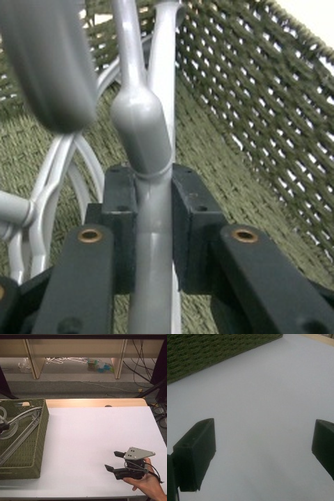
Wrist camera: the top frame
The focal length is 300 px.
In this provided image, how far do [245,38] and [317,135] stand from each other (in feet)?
0.278

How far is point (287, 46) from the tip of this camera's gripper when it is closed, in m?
0.145

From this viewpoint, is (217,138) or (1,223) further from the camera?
(217,138)

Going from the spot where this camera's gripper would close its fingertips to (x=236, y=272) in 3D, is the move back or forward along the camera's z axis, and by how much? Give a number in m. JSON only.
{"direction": "back", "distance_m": 0.050}

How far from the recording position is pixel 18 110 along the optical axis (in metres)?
0.261

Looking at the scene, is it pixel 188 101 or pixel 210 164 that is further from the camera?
pixel 188 101

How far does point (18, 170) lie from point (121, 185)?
0.178m

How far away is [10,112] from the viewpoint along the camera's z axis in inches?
10.18

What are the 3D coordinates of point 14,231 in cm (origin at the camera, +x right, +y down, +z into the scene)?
(-7.9, 3.4, 14.7)

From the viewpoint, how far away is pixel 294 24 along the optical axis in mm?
192

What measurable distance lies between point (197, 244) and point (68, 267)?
35 mm

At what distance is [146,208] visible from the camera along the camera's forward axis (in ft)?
0.302

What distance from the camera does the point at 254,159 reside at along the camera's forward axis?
0.264 meters

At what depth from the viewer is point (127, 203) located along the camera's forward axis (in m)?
0.081

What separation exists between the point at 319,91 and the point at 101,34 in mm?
176

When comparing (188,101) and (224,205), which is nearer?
(224,205)

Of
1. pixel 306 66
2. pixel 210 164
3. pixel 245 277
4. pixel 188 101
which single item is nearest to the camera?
pixel 245 277

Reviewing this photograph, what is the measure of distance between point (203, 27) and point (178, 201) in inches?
8.43

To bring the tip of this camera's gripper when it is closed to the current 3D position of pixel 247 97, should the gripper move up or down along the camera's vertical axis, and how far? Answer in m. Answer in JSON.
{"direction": "up", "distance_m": 0.061}

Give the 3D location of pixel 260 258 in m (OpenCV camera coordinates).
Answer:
(0.019, 0.019, 0.066)

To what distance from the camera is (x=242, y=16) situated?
22.0 cm

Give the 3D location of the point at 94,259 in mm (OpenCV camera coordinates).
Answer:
(-15, 19, 61)

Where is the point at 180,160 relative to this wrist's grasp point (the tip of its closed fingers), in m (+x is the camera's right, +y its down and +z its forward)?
(0.017, -0.013, 0.149)

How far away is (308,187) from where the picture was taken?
226 mm

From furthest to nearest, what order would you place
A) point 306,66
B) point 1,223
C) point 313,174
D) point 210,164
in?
point 210,164
point 313,174
point 306,66
point 1,223

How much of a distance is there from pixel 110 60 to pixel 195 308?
224 mm

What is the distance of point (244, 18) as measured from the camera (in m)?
0.220
